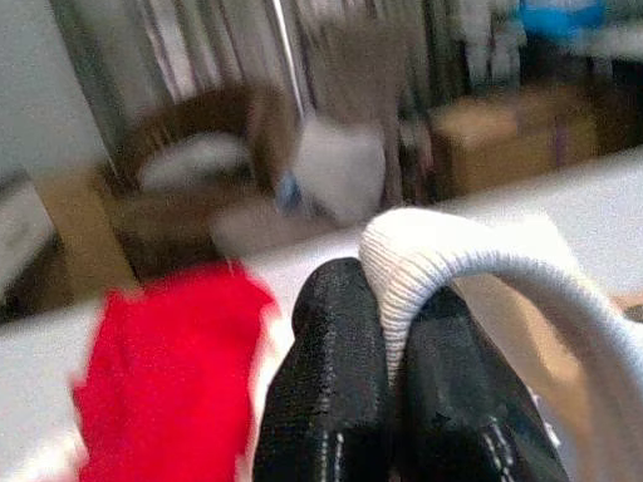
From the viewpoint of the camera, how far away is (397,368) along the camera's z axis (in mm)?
68

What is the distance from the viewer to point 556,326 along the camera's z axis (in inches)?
2.85

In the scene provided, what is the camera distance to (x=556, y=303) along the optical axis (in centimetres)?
6.8

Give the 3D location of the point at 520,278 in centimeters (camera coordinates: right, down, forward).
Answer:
(2.7, 0.5, 6.8)

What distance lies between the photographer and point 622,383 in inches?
2.74

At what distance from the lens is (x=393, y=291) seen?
6.9 centimetres

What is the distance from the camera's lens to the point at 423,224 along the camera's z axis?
80 mm

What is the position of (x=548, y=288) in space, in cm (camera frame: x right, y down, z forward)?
(3.0, 0.6, 6.7)

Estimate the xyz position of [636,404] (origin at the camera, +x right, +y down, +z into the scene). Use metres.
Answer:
(0.044, 0.023, 0.069)

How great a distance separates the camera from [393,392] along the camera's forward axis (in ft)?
0.223

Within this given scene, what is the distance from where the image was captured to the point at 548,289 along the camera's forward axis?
6.7 centimetres

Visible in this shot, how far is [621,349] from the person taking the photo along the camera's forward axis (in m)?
0.067
